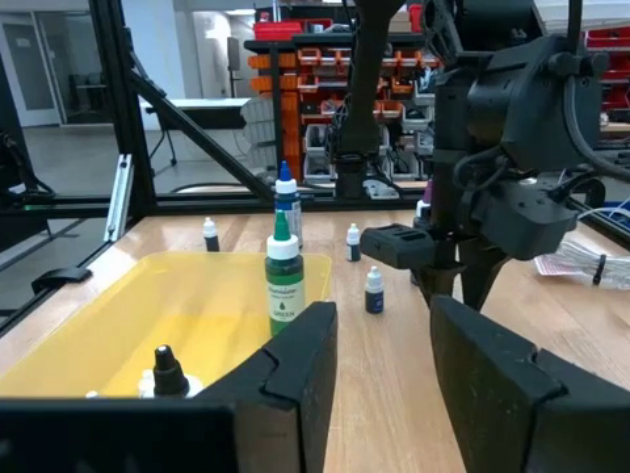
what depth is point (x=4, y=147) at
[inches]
28.9 in.
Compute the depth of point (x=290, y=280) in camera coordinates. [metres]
0.371 m.
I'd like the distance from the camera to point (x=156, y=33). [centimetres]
457.7 cm.
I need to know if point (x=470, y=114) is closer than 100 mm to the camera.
No.
